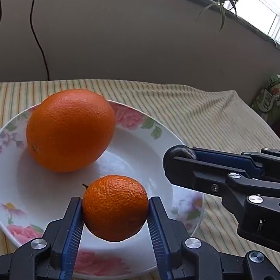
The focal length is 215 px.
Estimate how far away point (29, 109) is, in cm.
19.1
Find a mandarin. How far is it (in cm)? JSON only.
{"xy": [116, 207], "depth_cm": 10.2}
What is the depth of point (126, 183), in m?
0.11
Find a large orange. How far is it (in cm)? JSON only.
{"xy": [70, 130], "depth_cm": 14.8}
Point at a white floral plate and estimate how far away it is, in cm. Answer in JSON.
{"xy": [4, 174], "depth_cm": 14.6}
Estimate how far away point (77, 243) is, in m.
0.09
